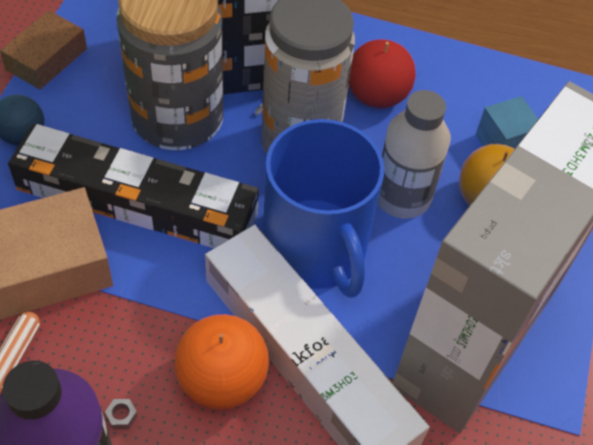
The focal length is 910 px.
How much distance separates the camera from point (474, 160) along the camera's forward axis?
0.75 meters

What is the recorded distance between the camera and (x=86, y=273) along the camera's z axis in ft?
2.28

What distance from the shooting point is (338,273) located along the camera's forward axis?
708 millimetres

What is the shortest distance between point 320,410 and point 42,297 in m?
0.23

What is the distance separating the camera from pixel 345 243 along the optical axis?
0.68 m

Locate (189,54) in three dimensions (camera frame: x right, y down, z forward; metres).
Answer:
(-0.082, -0.129, 0.703)

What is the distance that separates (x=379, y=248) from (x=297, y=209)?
0.13m

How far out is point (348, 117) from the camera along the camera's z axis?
0.83m

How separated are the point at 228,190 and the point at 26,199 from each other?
172 mm

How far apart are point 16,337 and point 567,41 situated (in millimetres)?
1385

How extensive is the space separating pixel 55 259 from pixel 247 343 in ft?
0.53

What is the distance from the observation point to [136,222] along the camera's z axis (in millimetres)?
752

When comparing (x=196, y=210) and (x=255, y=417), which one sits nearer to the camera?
(x=255, y=417)

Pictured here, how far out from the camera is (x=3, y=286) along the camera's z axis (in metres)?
0.67

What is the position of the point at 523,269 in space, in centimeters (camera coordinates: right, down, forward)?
(12.8, 2.7, 51.0)

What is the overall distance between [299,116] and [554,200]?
25.4cm

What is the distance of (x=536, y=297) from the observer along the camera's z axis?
50.1cm

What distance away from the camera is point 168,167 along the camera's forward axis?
74.5 centimetres

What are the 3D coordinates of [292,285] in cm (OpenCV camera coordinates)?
(-0.3, 4.7, 68.5)
